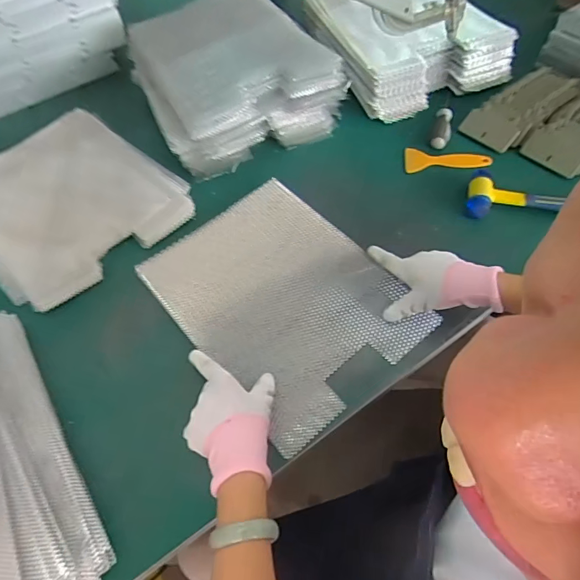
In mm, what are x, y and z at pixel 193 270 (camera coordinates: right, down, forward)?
(-133, -26, 589)

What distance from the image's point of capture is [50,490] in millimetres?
418

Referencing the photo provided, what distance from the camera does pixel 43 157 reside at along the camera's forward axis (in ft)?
2.365

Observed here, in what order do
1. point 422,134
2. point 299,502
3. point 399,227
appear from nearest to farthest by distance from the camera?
point 399,227 < point 422,134 < point 299,502

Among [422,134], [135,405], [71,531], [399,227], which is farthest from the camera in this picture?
[422,134]

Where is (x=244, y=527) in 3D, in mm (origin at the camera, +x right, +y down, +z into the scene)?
(-37, 192, 346)

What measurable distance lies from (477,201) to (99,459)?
57.4cm

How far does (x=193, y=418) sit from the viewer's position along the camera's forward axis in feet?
1.398

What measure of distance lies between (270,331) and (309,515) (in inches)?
9.53

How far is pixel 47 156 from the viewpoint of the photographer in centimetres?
72.1

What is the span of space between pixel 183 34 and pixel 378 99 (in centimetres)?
38.5

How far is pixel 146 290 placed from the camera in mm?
586

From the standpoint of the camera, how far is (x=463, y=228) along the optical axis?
609 millimetres

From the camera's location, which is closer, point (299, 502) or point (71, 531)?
point (71, 531)

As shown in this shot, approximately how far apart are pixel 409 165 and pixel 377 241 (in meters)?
0.146

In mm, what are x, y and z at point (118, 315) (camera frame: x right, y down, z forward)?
(-227, 34, 566)

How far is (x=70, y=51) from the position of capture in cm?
84.4

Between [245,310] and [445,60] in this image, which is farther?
[445,60]

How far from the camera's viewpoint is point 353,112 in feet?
2.374

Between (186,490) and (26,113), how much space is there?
0.790 meters

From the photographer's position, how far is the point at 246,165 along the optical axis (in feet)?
2.340

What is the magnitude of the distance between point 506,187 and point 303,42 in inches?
15.67

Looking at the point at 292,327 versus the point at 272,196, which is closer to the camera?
the point at 292,327
